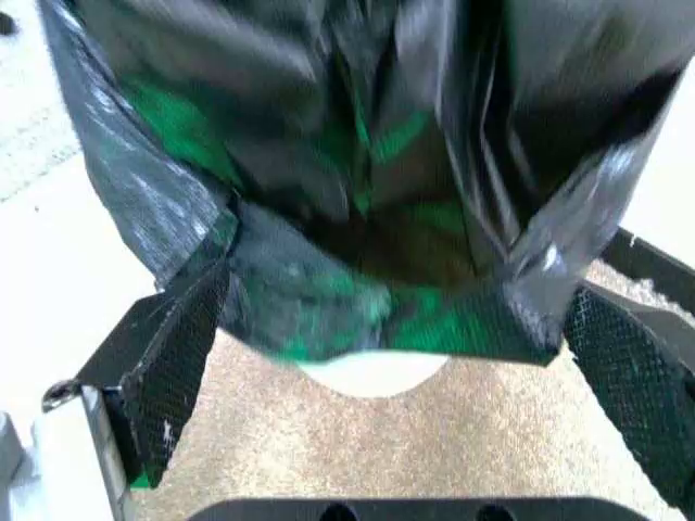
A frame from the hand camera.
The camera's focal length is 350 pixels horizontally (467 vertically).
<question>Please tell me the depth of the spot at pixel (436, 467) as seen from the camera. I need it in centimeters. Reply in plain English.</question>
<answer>38.0 cm, roughly.</answer>
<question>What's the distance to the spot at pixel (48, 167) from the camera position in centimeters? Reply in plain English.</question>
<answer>That's 52.3 cm.</answer>
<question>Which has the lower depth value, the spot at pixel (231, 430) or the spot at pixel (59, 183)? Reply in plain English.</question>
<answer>the spot at pixel (231, 430)</answer>
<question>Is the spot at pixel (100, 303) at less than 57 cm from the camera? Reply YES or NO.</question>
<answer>YES.</answer>
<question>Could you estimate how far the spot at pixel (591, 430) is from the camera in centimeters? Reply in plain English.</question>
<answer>41.6 cm from the camera.</answer>
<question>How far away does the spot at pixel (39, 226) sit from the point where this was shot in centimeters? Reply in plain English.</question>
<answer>Its depth is about 46.9 cm.</answer>
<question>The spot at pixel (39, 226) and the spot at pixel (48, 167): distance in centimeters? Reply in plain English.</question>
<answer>Estimated: 9.4 cm.</answer>
